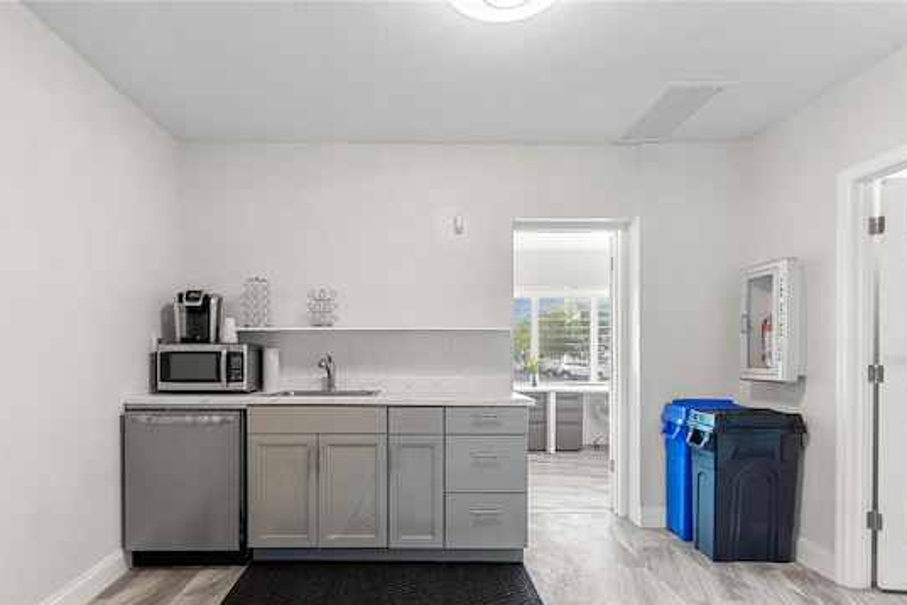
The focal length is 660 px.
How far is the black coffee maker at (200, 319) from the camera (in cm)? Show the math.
Edges: (197, 289), (197, 343)
True span ≈ 32.1 cm
Span in pixels = 343 − 289 = 54 px
Distance = focal length × true span ÷ span in pixels = 660 × 32.1 ÷ 54 = 392.3 cm
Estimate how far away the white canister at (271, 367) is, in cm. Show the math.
Edges: (271, 347), (271, 392)
True span ≈ 28.5 cm
Span in pixels = 392 − 347 = 45 px
Distance = focal length × true span ÷ span in pixels = 660 × 28.5 ÷ 45 = 418.0 cm
